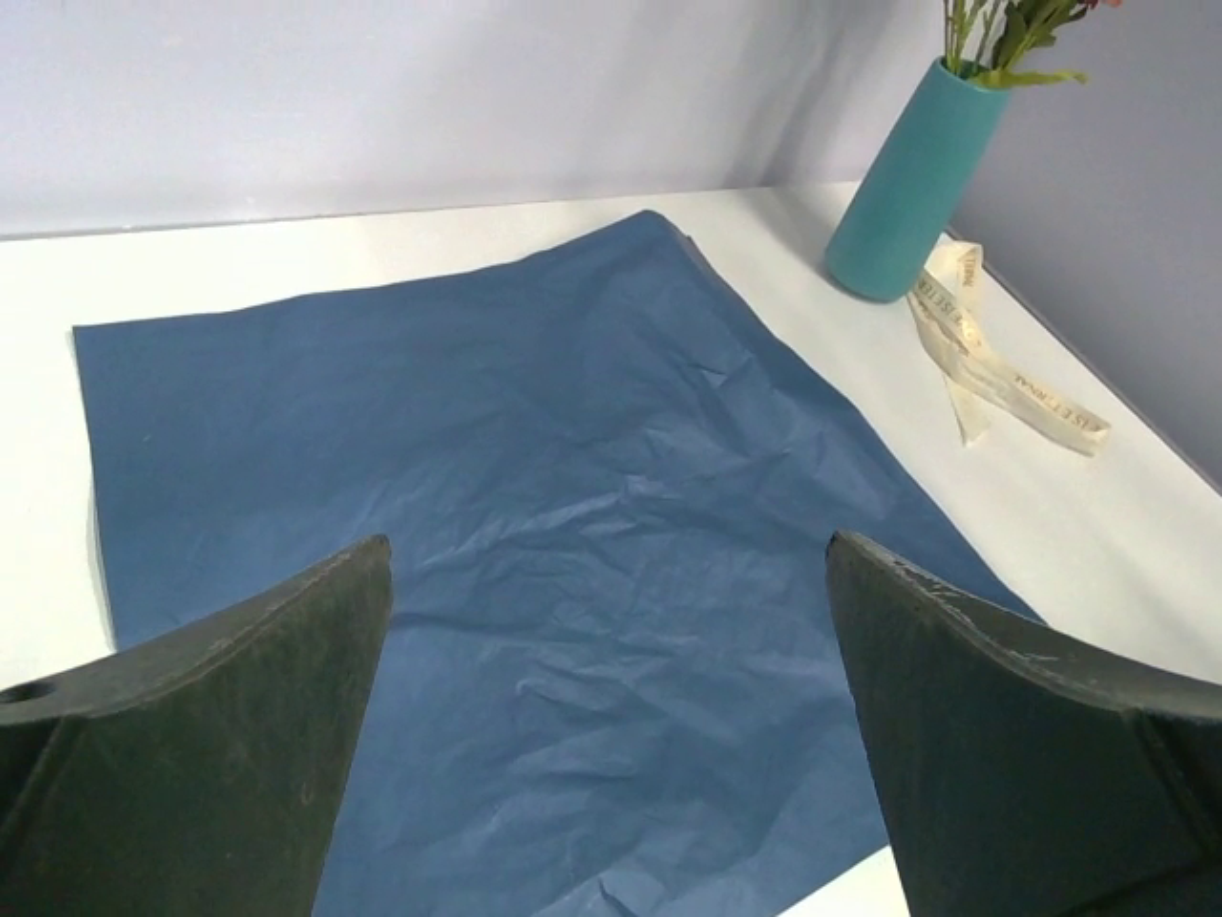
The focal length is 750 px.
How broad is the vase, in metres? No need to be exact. 0.09 m
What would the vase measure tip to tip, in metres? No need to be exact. 0.21 m
